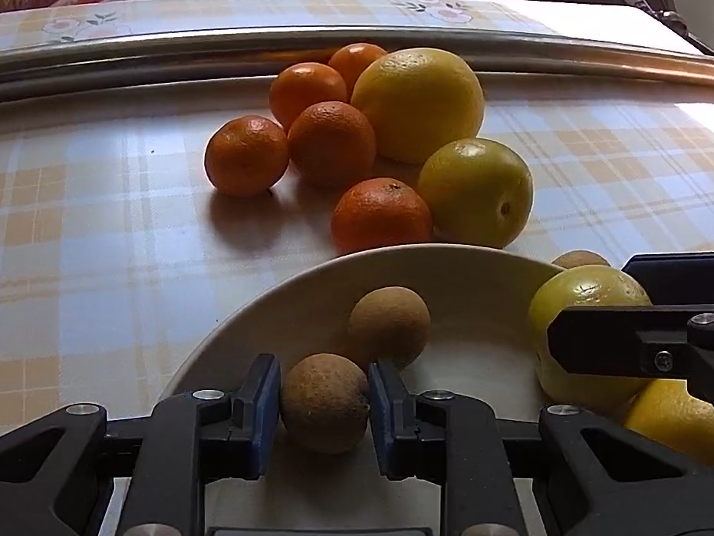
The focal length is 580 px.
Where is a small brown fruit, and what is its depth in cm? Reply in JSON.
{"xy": [324, 404], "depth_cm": 13.7}
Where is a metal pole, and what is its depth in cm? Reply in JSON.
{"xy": [25, 84], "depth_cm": 26.4}
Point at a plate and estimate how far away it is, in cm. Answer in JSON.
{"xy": [255, 329], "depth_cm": 16.5}
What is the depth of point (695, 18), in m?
1.046
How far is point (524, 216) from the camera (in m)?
0.218
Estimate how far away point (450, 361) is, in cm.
18.8
